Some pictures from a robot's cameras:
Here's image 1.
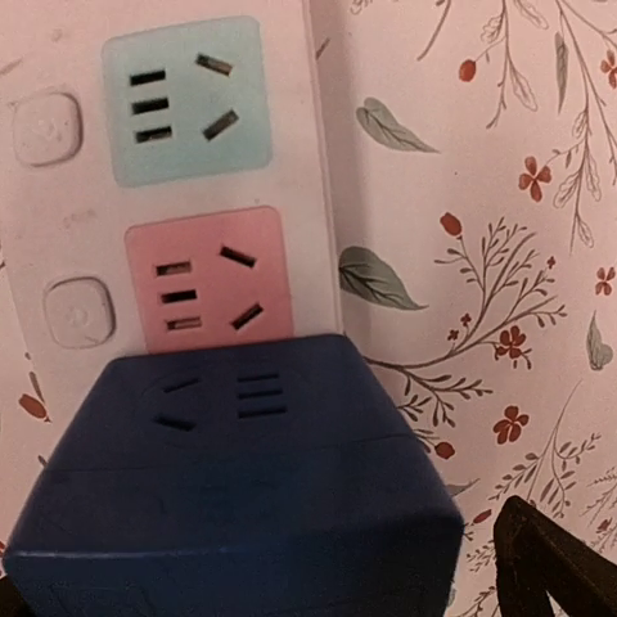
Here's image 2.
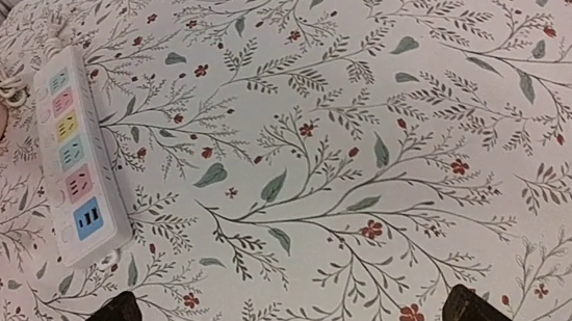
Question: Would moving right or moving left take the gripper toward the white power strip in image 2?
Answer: left

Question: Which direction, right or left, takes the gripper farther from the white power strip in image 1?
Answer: right

